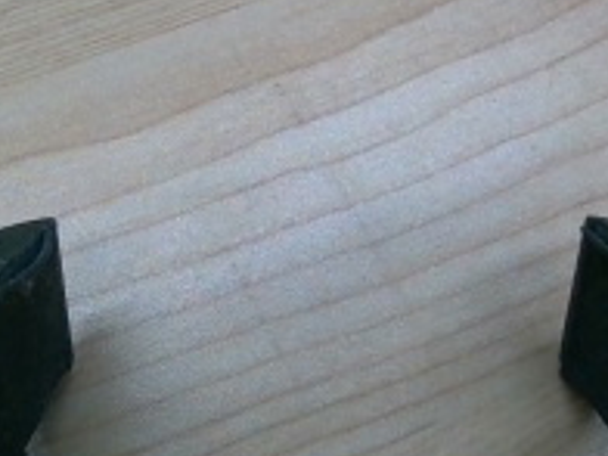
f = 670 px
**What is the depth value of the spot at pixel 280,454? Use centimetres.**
9.4 centimetres or so.

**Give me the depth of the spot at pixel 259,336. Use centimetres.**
I'd estimate 10.2 centimetres.

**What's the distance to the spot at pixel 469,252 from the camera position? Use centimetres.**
About 11.1 centimetres.

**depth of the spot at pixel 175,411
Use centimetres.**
9.6 centimetres or so.

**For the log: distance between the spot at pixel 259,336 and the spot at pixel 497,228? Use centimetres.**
Straight line: 4.4 centimetres.

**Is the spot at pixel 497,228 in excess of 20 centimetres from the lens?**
nope

